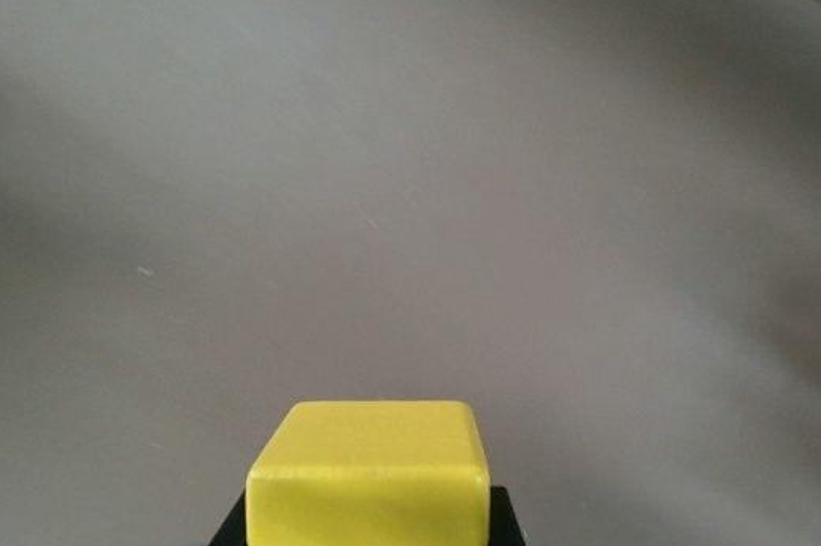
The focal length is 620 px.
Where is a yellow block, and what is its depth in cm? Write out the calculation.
Position in the image: (366, 492)
Endpoints: (248, 538), (486, 538)
Size in pixels = 486 − 248 = 238 px
True size ≈ 5.1 cm
Depth = focal length × true size ÷ size in pixels = 620 × 5.1 ÷ 238 = 13.3 cm
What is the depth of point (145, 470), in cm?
51.5
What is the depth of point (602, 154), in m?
0.483
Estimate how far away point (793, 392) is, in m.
0.501
